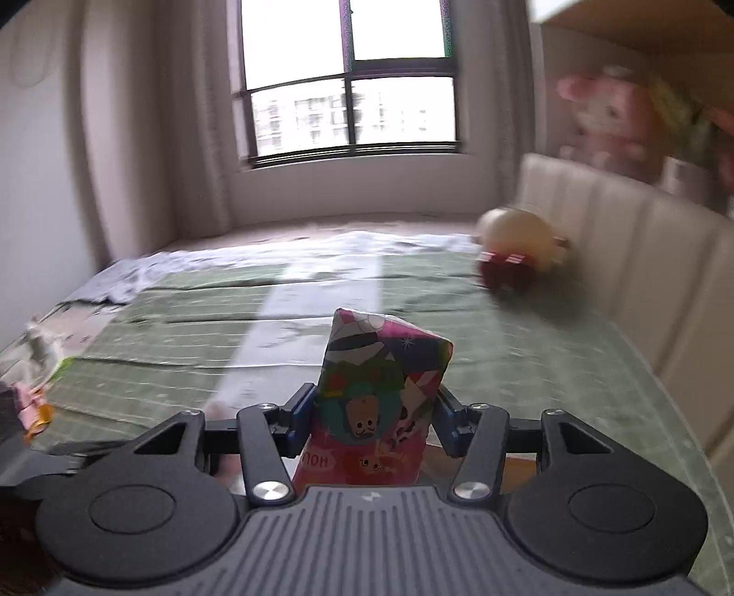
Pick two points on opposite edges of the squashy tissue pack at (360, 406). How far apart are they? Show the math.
Real size: about 4.3 cm
Endpoints: (315, 395), (431, 423)
Size in pixels = sqrt((431 - 315)^2 + (423 - 395)^2) = 119 px
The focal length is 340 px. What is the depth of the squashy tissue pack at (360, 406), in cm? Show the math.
Distance from the camera = focal length * real size / size in pixels = 340 * 4.3 / 119 = 12.3 cm
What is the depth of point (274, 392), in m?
0.580
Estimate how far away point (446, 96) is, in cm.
179.1
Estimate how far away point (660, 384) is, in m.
0.422
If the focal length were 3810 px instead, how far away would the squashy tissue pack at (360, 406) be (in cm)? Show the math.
Distance from the camera = focal length * real size / size in pixels = 3810 * 4.3 / 119 = 137.7 cm
